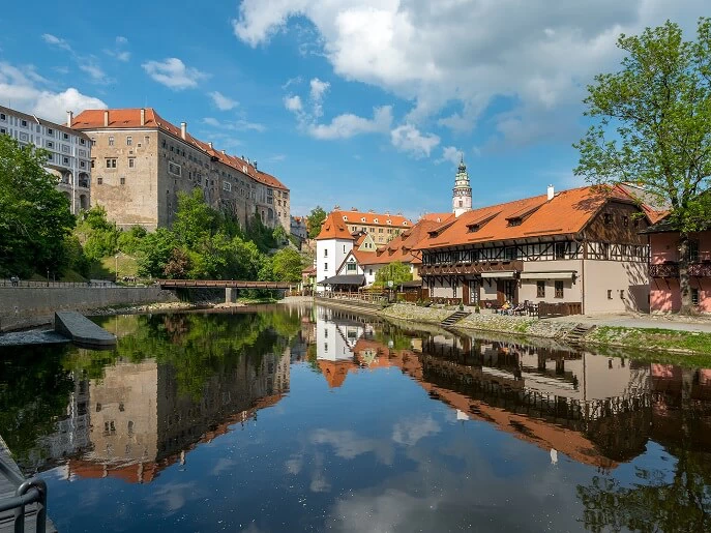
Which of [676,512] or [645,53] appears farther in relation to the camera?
[645,53]

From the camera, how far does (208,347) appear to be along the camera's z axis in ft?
93.0

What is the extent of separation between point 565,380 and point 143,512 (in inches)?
606

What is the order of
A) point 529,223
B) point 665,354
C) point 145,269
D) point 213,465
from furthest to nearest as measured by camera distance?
point 145,269 > point 529,223 > point 665,354 > point 213,465

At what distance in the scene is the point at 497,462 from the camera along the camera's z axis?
406 inches

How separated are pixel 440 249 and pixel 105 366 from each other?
33465 millimetres

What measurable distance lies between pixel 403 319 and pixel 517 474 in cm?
3642

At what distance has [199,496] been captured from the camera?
8.76 metres

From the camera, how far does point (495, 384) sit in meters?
17.6

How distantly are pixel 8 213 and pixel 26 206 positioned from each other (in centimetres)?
504

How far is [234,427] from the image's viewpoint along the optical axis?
1287 cm

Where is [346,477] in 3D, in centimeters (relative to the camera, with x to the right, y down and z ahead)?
(-19, 439, 967)

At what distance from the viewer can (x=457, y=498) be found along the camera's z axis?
864cm

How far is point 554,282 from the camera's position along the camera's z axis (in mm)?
35612

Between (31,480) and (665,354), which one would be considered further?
(665,354)

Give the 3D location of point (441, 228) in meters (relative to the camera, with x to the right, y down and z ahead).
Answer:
(9.63, -4.28, 52.19)

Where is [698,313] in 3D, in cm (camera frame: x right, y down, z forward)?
(2157, 294, 2937)

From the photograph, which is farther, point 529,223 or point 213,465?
point 529,223

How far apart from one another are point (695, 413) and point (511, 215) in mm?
30310

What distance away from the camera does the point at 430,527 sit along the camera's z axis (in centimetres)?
766

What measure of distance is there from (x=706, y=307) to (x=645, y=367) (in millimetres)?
14881

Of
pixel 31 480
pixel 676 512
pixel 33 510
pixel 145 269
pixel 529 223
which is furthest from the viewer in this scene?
pixel 145 269

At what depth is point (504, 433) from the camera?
40.3 feet
